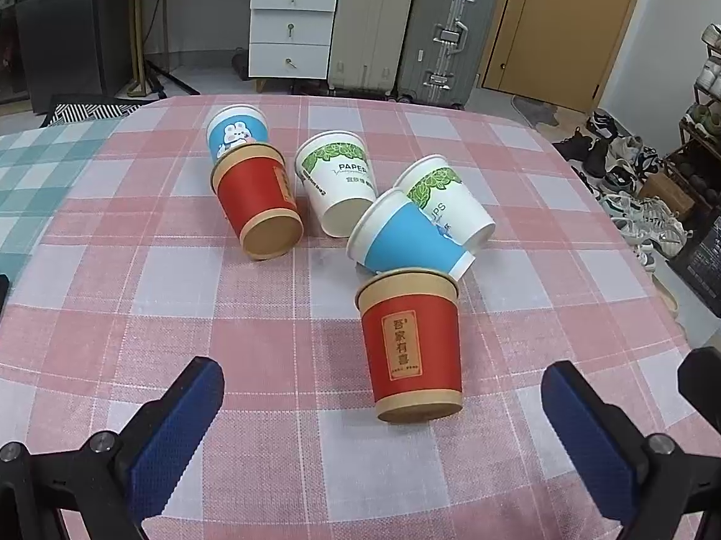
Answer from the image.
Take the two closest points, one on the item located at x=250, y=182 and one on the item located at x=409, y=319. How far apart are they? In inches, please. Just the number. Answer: 3.4
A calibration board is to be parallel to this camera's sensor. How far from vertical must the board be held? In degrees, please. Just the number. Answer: 47
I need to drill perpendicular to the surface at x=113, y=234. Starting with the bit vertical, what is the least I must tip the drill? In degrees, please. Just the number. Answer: 0
